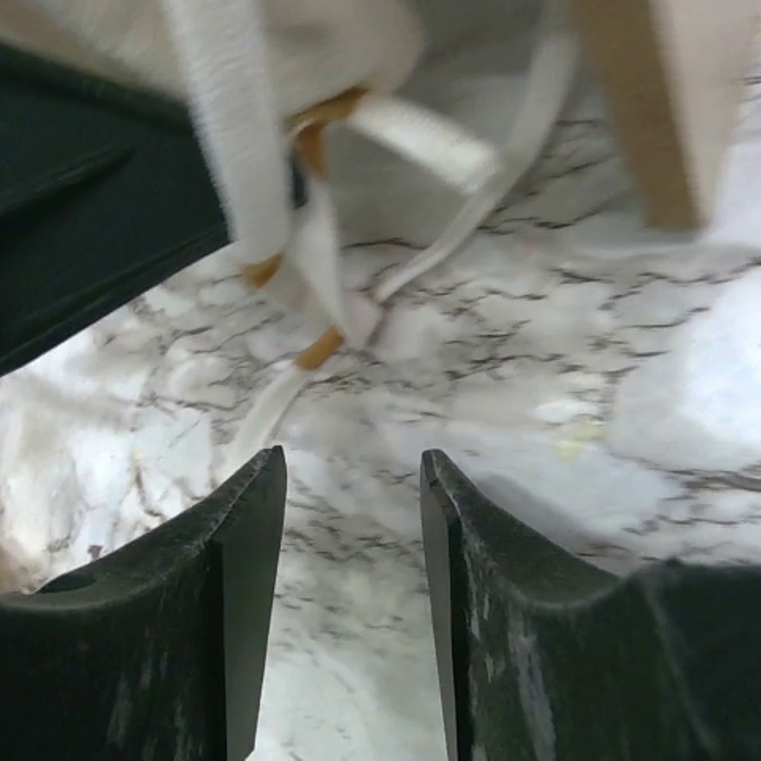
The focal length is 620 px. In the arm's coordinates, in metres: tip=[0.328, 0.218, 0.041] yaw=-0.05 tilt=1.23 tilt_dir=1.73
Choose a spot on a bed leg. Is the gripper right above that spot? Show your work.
Bed leg: at (655, 111)
Spot straight below the gripper: (404, 480)
Error right in the picture ≈ 0.080 m
Error up in the picture ≈ 0.046 m
Picture right, in the arm's axes = (cos(yaw), sin(yaw)) = (cos(-0.05), sin(-0.05)) = (0.999, -0.050)
Picture up, in the arm's axes = (-sin(yaw), cos(yaw)) = (0.050, 0.999)
Move = error right · picture right + error up · picture up = 0.080 · (0.999, -0.050) + 0.046 · (0.050, 0.999) = (0.082, 0.042) m
New position = tip + move = (0.328, 0.218) + (0.082, 0.042) = (0.410, 0.260) m
Distance to move = √(0.082² + 0.042²) = 0.092 m
Lined up (within 0.02 m)? 0.092 ≥ 0.02, so no
